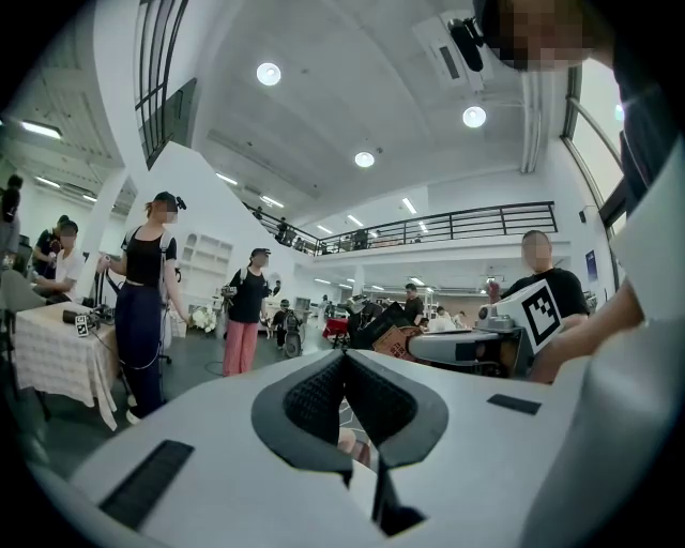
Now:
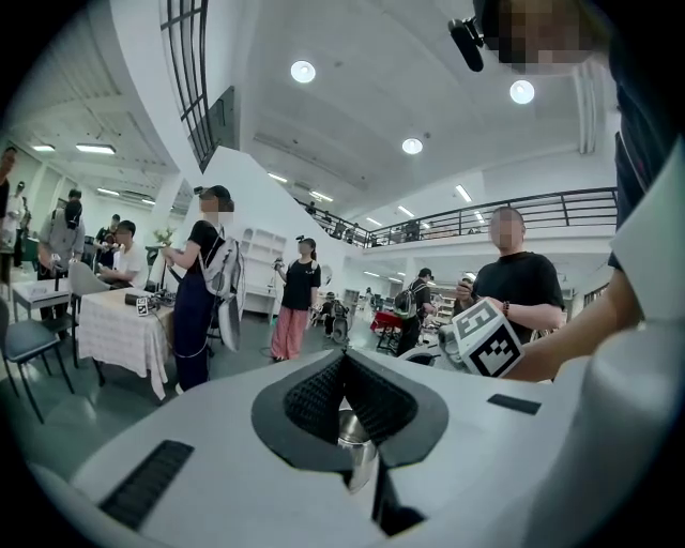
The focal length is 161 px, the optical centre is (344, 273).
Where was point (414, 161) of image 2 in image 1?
[365, 173]
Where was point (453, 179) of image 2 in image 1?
[401, 192]
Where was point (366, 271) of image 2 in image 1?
[317, 278]
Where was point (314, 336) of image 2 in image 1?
[265, 349]
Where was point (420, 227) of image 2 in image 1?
[368, 236]
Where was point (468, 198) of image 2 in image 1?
[413, 210]
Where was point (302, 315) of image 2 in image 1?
[253, 327]
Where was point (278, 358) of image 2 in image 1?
[228, 374]
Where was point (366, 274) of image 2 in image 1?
[317, 281]
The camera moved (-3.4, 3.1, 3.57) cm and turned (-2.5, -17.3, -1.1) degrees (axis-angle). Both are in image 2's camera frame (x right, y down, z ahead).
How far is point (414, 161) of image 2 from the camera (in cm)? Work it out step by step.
In image 1: (365, 173)
Lens distortion: too large to triangulate
Estimated depth ≈ 534.2 cm
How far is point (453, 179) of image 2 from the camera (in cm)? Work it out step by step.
In image 1: (401, 192)
Lens distortion: too large to triangulate
Estimated depth ≈ 533.0 cm
